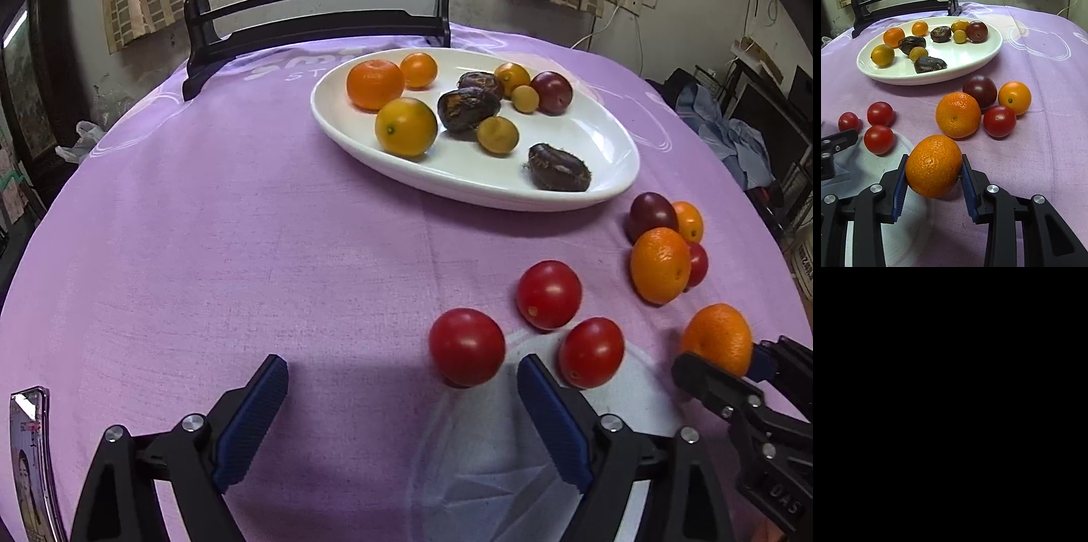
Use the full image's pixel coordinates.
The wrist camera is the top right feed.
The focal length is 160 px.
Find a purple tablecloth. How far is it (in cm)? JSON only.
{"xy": [1051, 149], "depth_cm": 12.8}
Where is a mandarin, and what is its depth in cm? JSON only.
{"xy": [933, 166], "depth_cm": 9.2}
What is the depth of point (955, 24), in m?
0.269
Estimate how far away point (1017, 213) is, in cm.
6.2
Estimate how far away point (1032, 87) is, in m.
0.182
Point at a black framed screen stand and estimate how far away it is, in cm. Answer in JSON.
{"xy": [900, 10], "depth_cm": 42.3}
